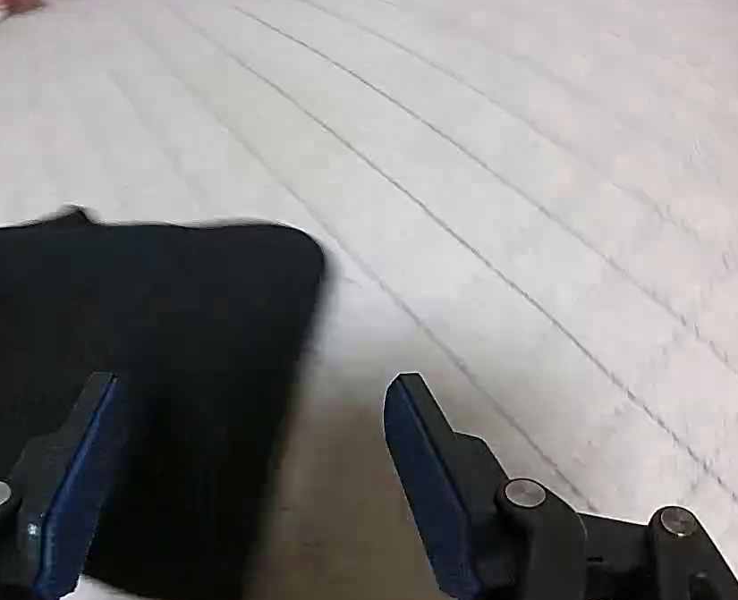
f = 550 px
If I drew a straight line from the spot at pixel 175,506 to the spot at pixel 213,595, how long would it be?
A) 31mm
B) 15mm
A
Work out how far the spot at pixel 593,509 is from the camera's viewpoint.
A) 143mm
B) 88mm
A
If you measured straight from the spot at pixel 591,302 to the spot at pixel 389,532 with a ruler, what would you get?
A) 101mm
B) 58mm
A
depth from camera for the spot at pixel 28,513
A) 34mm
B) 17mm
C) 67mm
C
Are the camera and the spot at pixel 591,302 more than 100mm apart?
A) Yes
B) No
A
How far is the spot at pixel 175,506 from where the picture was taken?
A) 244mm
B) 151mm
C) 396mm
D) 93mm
B
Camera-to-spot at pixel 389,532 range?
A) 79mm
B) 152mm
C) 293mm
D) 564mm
B
